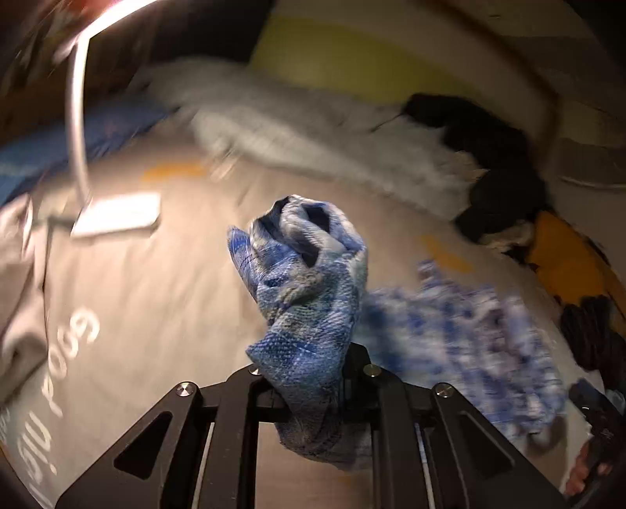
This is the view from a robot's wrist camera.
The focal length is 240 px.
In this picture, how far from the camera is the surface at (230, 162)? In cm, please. 49.5 cm
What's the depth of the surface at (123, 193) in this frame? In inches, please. 11.7 in
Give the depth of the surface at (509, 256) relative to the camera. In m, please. 0.601 m
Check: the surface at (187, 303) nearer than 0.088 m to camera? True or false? false
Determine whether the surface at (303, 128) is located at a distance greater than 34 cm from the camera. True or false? true
